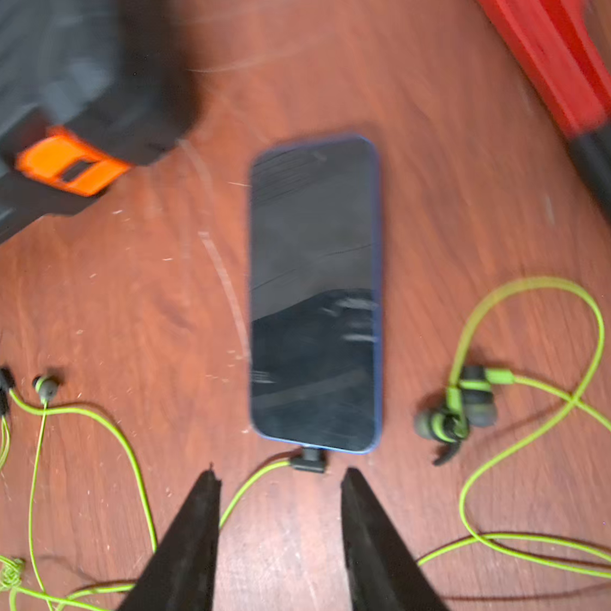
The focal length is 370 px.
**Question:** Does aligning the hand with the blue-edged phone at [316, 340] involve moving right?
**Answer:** Yes.

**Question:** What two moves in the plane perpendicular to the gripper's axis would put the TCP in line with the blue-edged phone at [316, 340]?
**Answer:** 1.7 cm right and 2.3 cm down.

